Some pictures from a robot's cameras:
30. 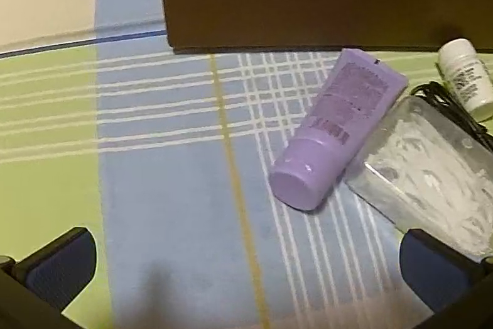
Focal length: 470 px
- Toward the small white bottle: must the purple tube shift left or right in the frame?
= right
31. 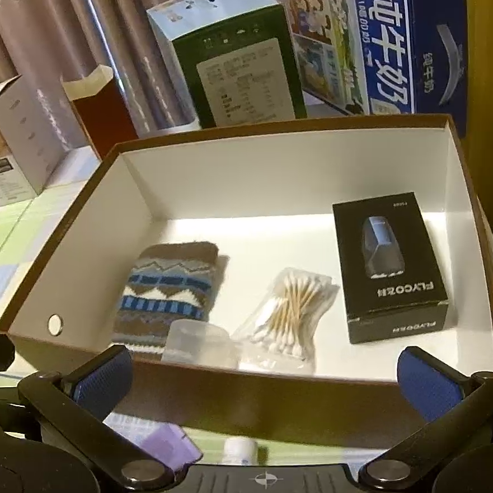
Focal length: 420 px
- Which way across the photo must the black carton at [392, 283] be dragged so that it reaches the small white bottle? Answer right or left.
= left
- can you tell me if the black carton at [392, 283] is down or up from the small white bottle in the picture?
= up
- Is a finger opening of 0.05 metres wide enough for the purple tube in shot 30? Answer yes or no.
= yes
